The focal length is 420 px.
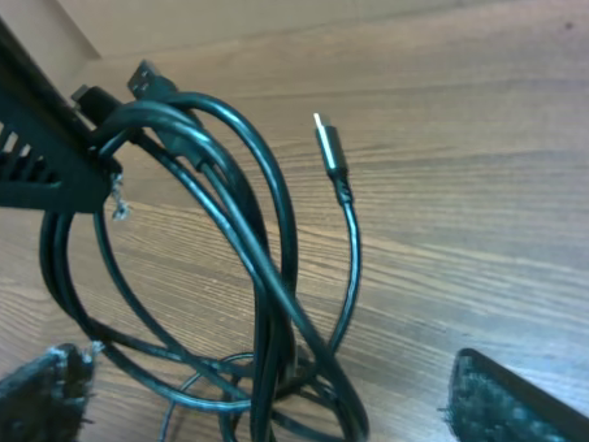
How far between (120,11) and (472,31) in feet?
2.219

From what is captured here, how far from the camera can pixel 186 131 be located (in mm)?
121

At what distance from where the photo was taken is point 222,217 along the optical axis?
0.122 meters

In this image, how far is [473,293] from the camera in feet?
1.141

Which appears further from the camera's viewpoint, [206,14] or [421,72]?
[206,14]

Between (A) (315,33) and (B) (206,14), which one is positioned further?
(B) (206,14)

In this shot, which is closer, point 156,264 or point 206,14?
point 156,264

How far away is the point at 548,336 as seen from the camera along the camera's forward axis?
311mm

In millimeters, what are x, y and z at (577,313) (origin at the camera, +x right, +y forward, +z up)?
(204, 312, -67)

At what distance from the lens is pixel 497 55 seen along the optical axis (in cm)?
49.1

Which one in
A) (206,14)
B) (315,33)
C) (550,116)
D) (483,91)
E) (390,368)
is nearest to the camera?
(390,368)

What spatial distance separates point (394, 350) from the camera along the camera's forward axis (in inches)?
13.60

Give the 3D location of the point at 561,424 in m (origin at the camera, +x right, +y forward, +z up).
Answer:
(0.039, 0.064, -0.030)

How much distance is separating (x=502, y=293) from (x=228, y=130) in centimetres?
41.3

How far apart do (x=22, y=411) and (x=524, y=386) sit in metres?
0.087

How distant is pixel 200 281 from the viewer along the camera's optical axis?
1.522 ft

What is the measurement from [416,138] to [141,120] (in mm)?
387

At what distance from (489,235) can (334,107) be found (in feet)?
0.872

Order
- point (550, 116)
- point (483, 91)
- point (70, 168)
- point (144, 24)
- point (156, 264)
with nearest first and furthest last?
point (70, 168), point (550, 116), point (483, 91), point (156, 264), point (144, 24)

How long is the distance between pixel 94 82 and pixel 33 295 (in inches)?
21.80

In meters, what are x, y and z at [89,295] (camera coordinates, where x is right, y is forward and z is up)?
(-0.259, 0.520, -0.094)

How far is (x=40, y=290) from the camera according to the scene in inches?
22.21

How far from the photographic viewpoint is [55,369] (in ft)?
0.265
